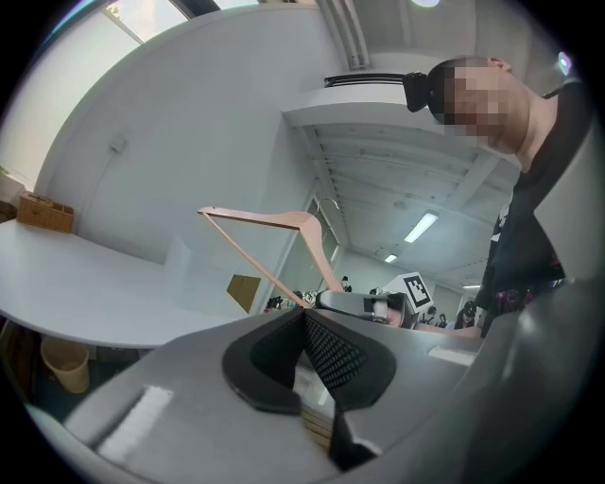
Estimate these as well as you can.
How far is the surface at <411, 212> away from the surface at <364, 239>? ~2.62 m.
What's the camera depth reading for the surface at <411, 212>? ~2.31 m.
How distant is the surface at <394, 240> from the surface at <346, 127>? ~3.46 m.
Please tell me the depth of the surface at <394, 240> as seen from the camera. ~3.75 m.
